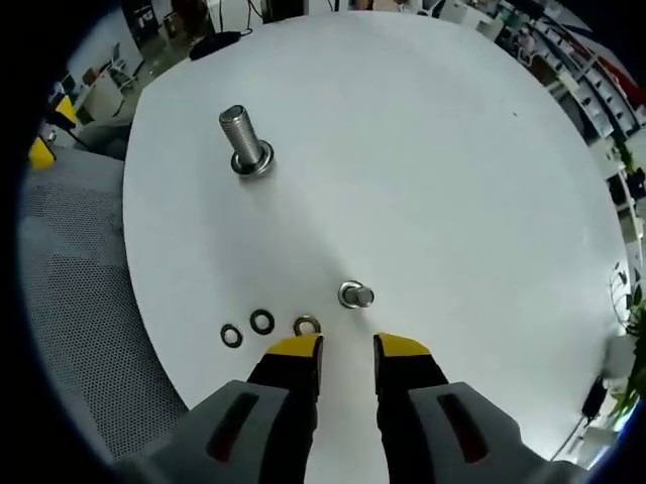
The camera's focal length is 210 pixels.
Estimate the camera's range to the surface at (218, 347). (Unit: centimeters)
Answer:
About 13.7 cm.
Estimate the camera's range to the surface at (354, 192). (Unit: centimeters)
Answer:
About 17.2 cm.
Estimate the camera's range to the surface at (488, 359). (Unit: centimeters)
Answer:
About 14.3 cm.
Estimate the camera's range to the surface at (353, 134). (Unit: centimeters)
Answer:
About 18.6 cm.
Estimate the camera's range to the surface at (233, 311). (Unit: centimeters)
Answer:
About 14.5 cm.
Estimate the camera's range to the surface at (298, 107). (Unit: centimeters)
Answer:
About 19.3 cm.
